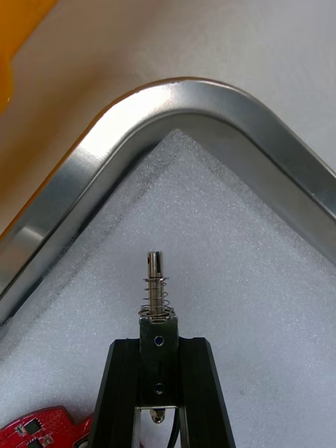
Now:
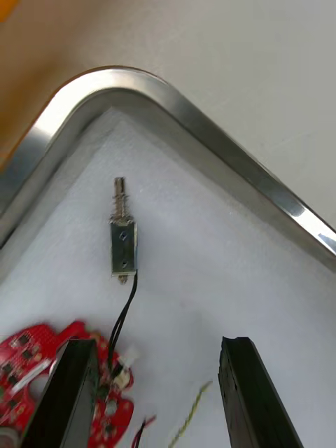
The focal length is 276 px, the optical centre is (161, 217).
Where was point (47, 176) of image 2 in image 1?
[81, 222]
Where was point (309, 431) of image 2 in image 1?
out of view
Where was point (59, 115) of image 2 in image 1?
[104, 144]
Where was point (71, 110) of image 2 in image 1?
[123, 137]
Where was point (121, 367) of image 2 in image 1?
out of view
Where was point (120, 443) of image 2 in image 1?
out of view
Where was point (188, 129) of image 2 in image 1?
[288, 171]
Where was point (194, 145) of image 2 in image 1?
[290, 192]
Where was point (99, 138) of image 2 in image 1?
[152, 172]
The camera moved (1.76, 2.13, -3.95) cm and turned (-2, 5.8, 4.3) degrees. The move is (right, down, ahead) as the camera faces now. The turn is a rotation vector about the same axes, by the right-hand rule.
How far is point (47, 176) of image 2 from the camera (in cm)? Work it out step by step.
Same point in image 1: (81, 222)
Lens distortion: small
With the camera's turn undone = (81, 222) rotated by (2, -5.8, -4.3) degrees = (50, 220)
Shift in y = 220 - 176 = 44 px
Pixels from centre = 220 - 217 = 3 px
Depth = (focal length * move down - pixels from centre * move ahead) / shift = (276 * 2.13 - 3 * (-3.95)) / 44 = (587.88 - (-11.85)) / 44 = 599.73 / 44 = 13.6 cm
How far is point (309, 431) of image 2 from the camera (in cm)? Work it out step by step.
Same point in image 1: out of view, so can't triangulate
Estimated depth: about 21.2 cm
